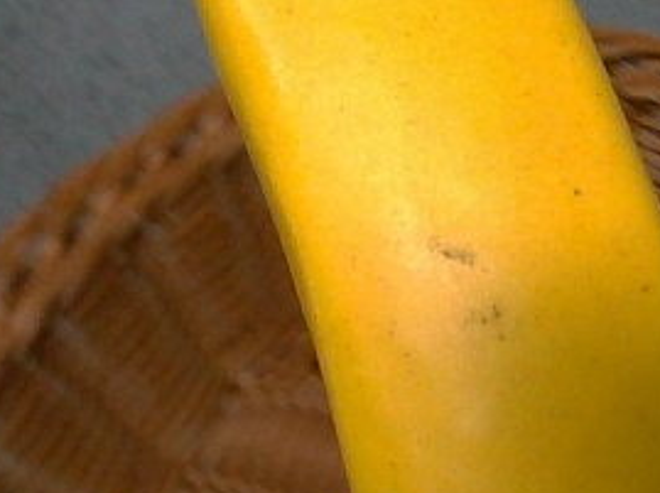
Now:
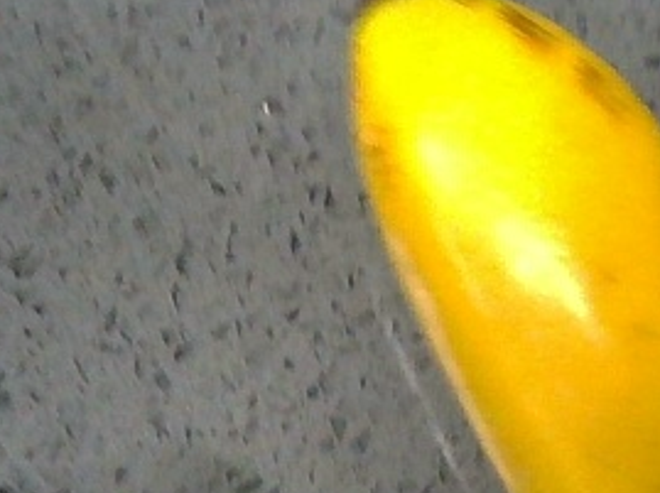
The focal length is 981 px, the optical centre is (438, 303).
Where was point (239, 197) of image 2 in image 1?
out of view
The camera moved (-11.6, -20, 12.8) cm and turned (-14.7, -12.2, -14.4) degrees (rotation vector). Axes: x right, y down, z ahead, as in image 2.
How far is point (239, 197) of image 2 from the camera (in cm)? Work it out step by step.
In image 1: out of view, so can't triangulate
Estimated depth ≈ 13.3 cm
